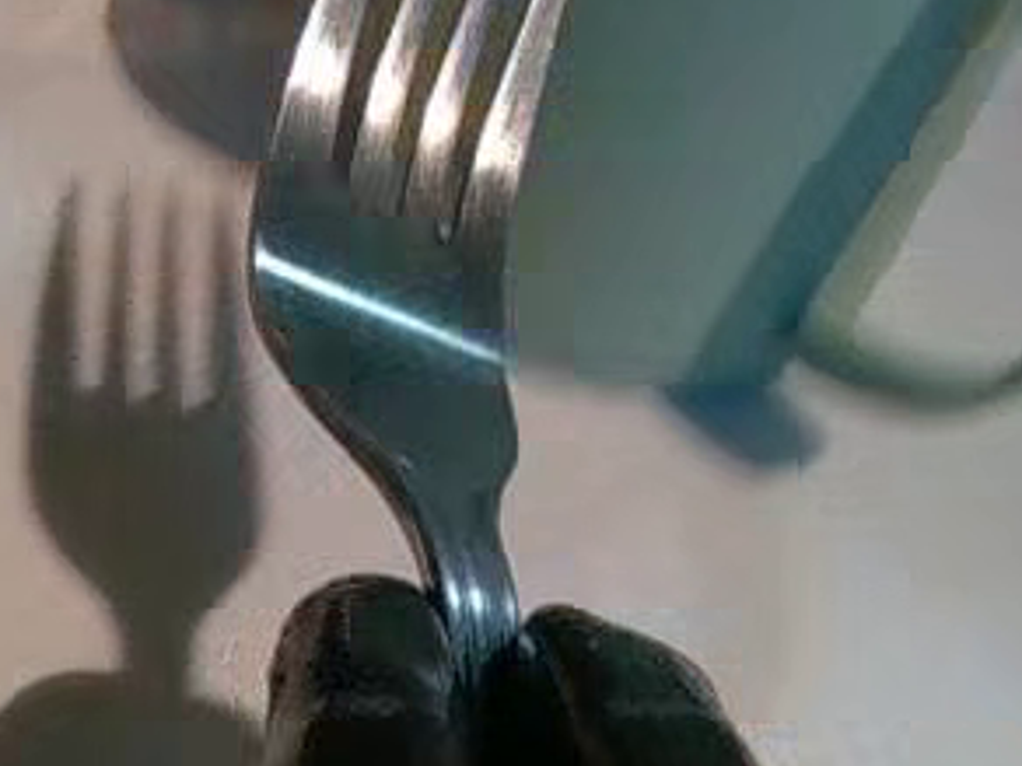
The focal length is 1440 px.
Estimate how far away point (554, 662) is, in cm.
8.6
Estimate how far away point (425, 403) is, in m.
0.115
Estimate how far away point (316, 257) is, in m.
0.118
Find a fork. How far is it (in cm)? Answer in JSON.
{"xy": [407, 99], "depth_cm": 11.8}
